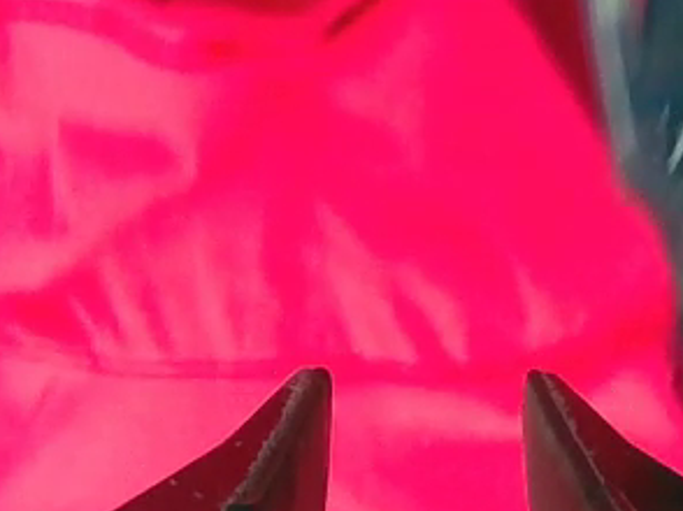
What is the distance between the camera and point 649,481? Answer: The camera is 9.3cm from point 649,481.
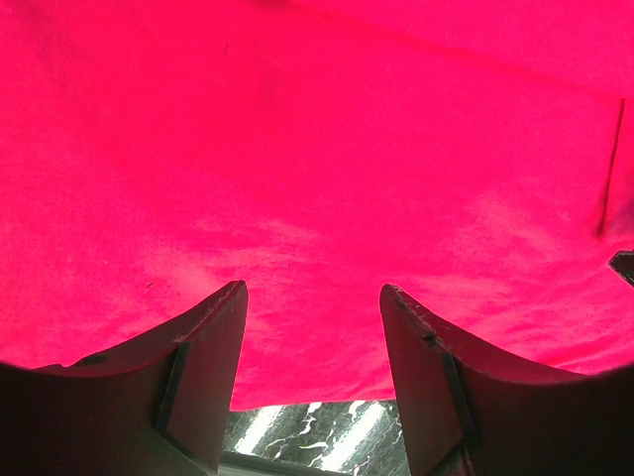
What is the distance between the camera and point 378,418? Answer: The camera is 31.1cm from point 378,418.
